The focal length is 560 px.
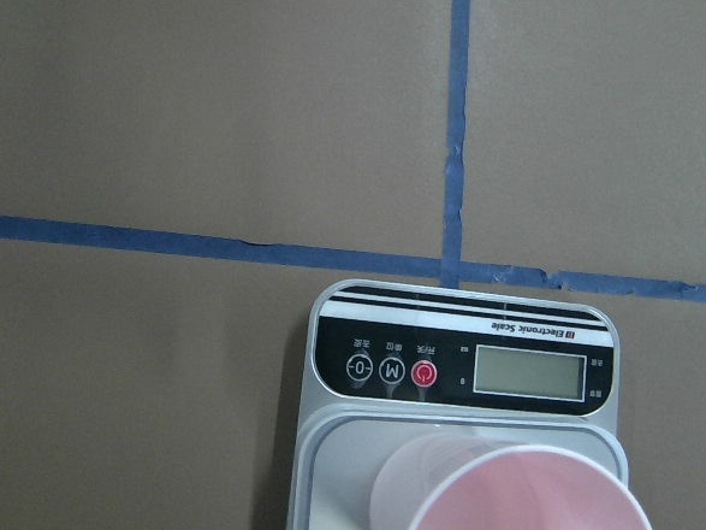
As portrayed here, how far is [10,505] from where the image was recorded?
0.237 metres

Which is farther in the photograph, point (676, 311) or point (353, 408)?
point (676, 311)

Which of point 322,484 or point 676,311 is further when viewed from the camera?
point 676,311

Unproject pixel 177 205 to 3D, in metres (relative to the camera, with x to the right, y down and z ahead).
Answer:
(-0.081, -0.028, 0.260)

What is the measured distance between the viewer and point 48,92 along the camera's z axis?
256mm

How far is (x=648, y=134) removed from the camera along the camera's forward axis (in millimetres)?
301

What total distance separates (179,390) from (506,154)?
19.7 cm

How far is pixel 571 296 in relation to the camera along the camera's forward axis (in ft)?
0.936

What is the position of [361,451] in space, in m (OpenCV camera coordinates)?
(0.003, 0.076, 0.229)

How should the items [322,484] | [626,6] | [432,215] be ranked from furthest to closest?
[626,6], [432,215], [322,484]

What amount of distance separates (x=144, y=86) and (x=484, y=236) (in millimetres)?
178

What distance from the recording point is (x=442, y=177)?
0.280m

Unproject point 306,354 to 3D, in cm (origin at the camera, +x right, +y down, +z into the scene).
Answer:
(-2.0, 3.9, 24.4)

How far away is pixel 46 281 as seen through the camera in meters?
0.248

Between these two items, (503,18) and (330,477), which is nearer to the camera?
(330,477)

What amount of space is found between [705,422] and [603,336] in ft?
0.284

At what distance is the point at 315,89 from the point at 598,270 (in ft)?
0.561

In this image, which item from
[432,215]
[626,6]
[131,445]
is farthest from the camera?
[626,6]

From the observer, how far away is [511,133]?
0.947 feet

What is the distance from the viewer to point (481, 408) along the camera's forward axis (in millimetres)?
252

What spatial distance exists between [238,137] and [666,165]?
0.744 ft

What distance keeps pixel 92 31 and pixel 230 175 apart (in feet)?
0.302

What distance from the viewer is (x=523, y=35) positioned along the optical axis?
0.295 metres
